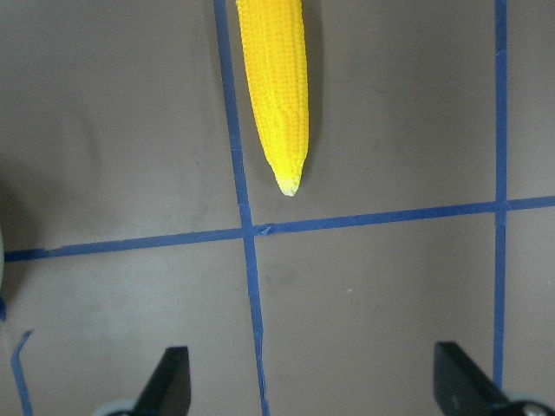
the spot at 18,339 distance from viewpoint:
392 mm
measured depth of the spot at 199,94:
348 mm
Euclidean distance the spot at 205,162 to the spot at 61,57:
148 mm
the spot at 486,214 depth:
375 mm
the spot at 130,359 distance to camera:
399 mm
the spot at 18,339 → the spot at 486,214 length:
465 mm
